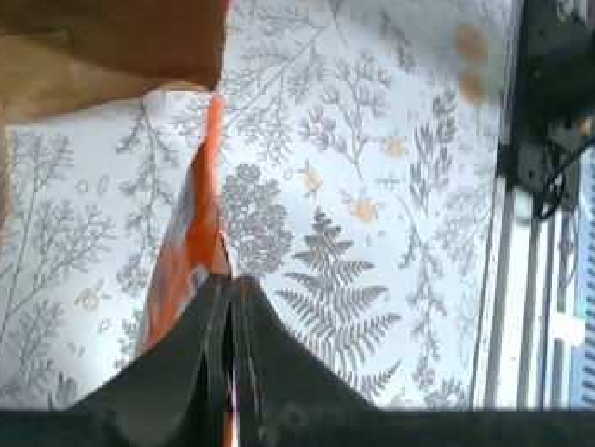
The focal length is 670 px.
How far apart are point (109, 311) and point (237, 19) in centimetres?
20.9

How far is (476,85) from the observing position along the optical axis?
54.4 centimetres

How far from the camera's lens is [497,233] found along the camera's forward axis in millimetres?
514

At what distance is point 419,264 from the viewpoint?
0.47 m

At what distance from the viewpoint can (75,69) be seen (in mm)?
356

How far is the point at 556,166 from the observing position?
0.55 m

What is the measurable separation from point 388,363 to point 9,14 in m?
0.30

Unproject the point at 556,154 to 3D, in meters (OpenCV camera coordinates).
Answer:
(0.209, -0.056, 0.558)

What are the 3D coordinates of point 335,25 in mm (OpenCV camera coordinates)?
(27, -143, 481)

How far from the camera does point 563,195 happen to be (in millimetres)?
549

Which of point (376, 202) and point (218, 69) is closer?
point (218, 69)

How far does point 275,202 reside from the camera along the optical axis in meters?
0.42

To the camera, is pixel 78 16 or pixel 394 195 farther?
pixel 394 195

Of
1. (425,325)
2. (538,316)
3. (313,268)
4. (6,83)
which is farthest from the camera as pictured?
(538,316)

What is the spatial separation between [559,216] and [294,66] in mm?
256

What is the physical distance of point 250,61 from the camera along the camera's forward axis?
434mm

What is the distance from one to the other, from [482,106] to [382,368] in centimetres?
23.5

